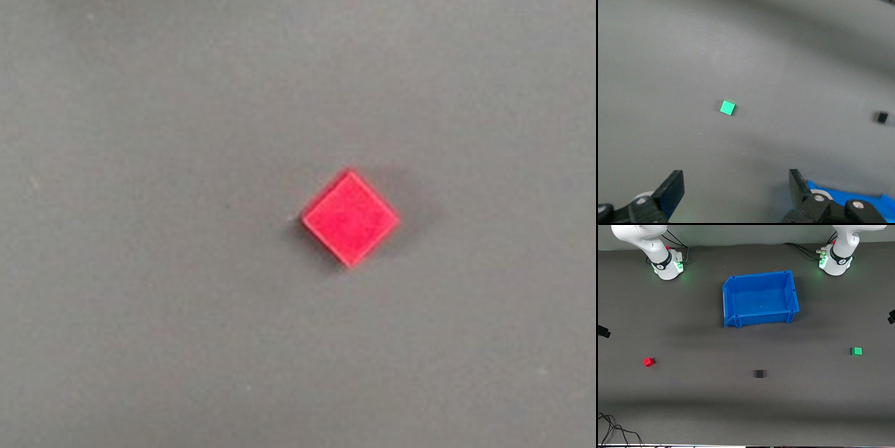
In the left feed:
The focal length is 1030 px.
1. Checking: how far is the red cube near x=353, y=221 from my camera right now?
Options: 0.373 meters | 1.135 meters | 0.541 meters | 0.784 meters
0.541 meters
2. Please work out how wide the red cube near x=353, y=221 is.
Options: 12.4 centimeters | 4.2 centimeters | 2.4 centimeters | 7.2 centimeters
4.2 centimeters
